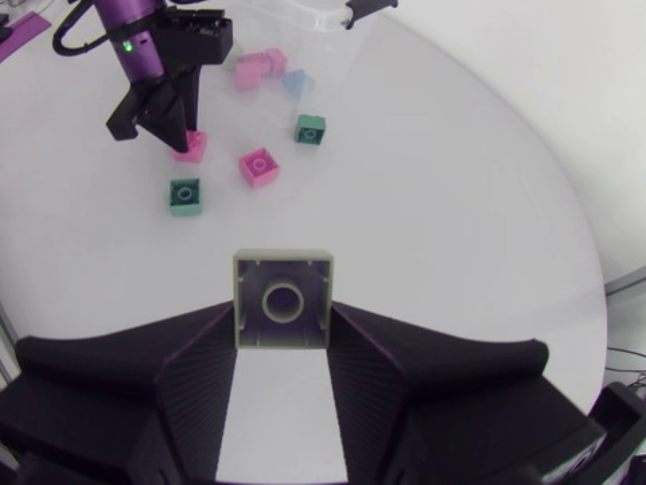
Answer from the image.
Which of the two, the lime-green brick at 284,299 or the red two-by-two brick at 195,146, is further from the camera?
the red two-by-two brick
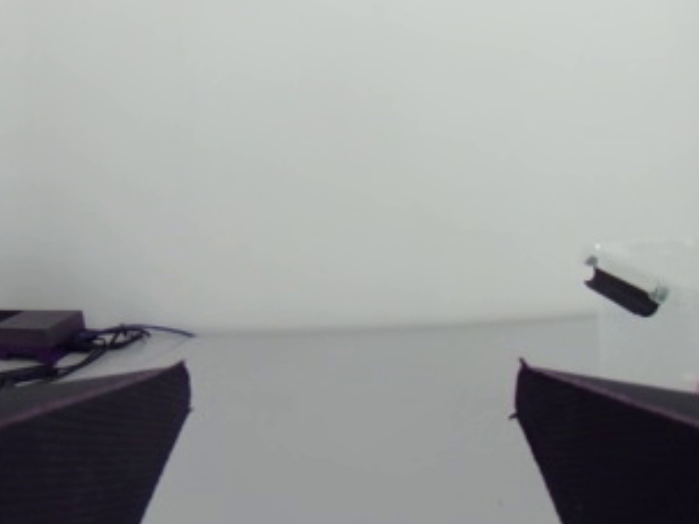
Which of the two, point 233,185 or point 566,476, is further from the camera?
point 233,185
